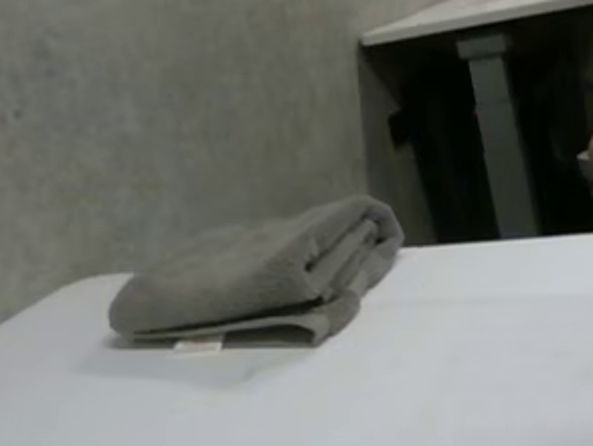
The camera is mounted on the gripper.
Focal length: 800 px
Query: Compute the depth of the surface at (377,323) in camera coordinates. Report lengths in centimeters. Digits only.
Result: 65.6
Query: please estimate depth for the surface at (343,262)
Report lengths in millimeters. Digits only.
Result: 685
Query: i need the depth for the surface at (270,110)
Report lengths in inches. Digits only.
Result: 56.4
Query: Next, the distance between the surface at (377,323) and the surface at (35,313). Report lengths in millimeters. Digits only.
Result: 441
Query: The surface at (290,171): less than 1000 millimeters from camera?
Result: No.
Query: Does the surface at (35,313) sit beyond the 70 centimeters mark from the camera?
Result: Yes.
